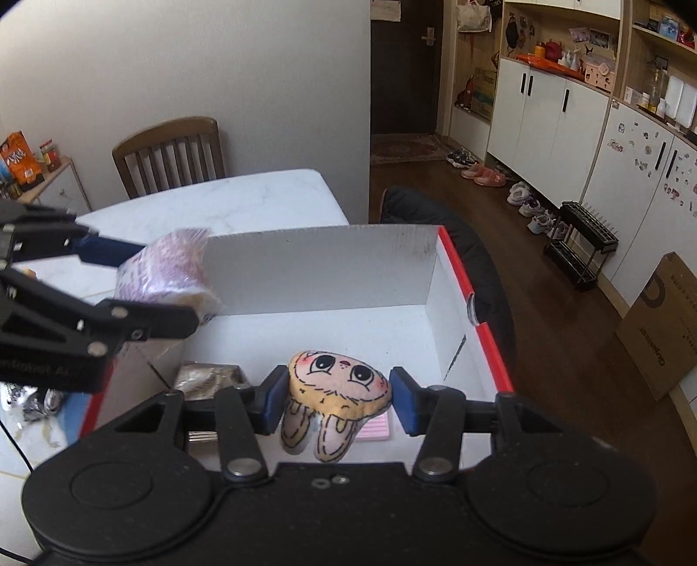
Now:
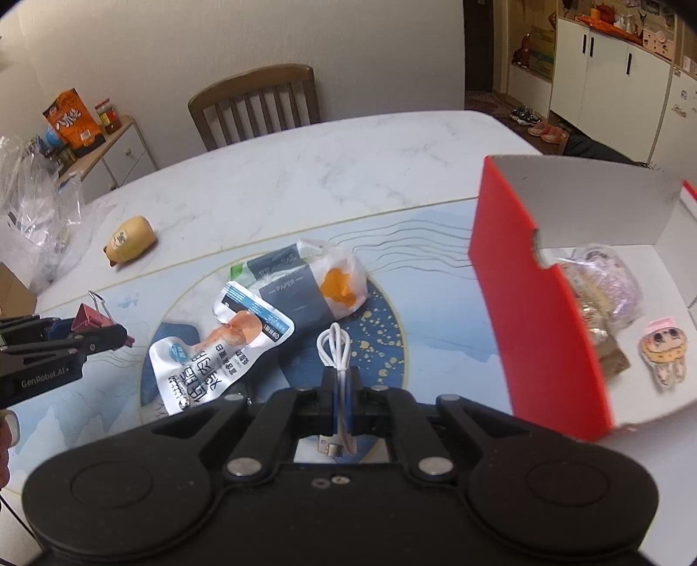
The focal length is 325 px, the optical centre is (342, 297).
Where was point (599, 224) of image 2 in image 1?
[314, 290]
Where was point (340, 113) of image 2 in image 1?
[245, 163]
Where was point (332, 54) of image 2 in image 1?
[238, 106]
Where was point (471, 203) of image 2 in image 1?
hidden
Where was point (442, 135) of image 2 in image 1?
[253, 200]
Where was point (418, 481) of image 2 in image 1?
on the gripper
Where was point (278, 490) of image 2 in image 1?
on the gripper
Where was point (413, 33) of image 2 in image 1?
[317, 83]
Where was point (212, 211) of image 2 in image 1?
[73, 269]
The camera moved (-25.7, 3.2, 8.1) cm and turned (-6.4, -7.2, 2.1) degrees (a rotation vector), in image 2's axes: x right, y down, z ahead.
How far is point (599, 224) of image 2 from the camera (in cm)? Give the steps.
In image 1: (314, 290)
Lens distortion: too large to triangulate
Depth ≈ 25.5 cm
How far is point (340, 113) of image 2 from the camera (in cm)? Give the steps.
In image 1: (245, 163)
Lens distortion: too large to triangulate
Depth ≈ 109.0 cm
